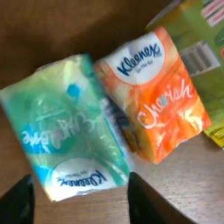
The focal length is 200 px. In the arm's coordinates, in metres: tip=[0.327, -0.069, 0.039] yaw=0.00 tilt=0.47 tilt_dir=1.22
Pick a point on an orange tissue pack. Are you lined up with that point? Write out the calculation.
Orange tissue pack: pixel (157, 100)
Spot straight below the gripper: (74, 170)
Gap right in the picture ≈ 0.051 m
Gap up in the picture ≈ 0.041 m
Picture right, in the arm's axes = (cos(yaw), sin(yaw)) = (cos(0.00), sin(0.00)) = (1.000, 0.000)
Picture up, in the arm's axes = (-sin(yaw), cos(yaw)) = (0.000, 1.000)
Move = gap right * picture right + gap up * picture up = 0.051 * (1.000, 0.000) + 0.041 * (0.000, 1.000) = (0.051, 0.041) m
Goal = tip + move = (0.327, -0.069) + (0.051, 0.041) = (0.378, -0.028) m
Length of the move = sqrt(0.051^2 + 0.041^2) = 0.065 m
Lined up (within 0.02 m)? 0.065 >= 0.02, so no
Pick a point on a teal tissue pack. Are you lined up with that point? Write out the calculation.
Teal tissue pack: pixel (64, 133)
Spot straight below the gripper: (74, 170)
Gap right in the picture ≈ -0.006 m
Gap up in the picture ≈ 0.021 m
Picture right, in the arm's axes = (cos(yaw), sin(yaw)) = (cos(0.00), sin(0.00)) = (1.000, 0.000)
Picture up, in the arm's axes = (-sin(yaw), cos(yaw)) = (0.000, 1.000)
Move = gap right * picture right + gap up * picture up = -0.006 * (1.000, 0.000) + 0.021 * (0.000, 1.000) = (-0.006, 0.021) m
Goal = tip + move = (0.327, -0.069) + (-0.006, 0.021) = (0.321, -0.048) m
Length of the move = sqrt((-0.006)^2 + 0.021^2) = 0.022 m
Lined up (within 0.02 m)? 0.022 >= 0.02, so no
